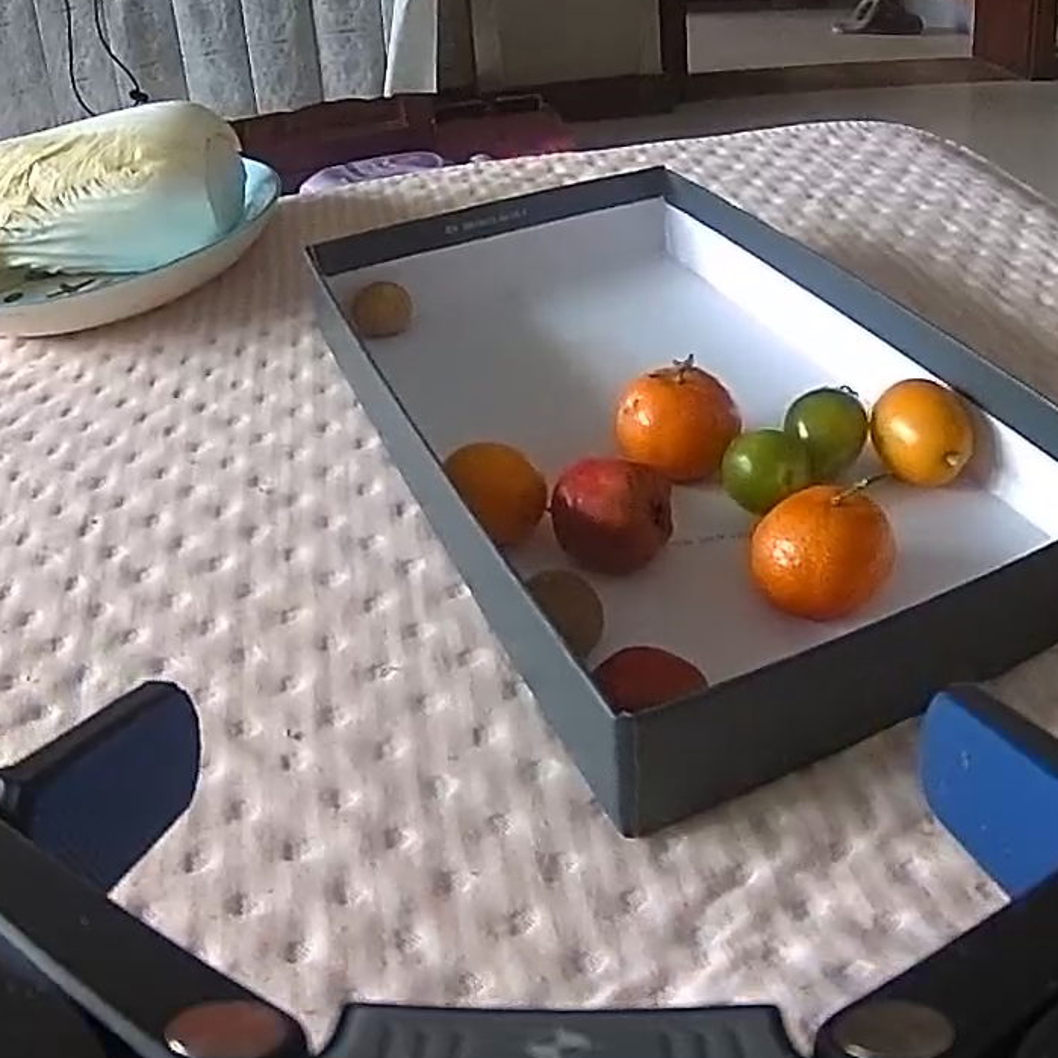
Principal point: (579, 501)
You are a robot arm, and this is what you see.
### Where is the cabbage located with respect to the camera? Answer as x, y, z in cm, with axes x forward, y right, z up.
50.7, -20.7, 11.6

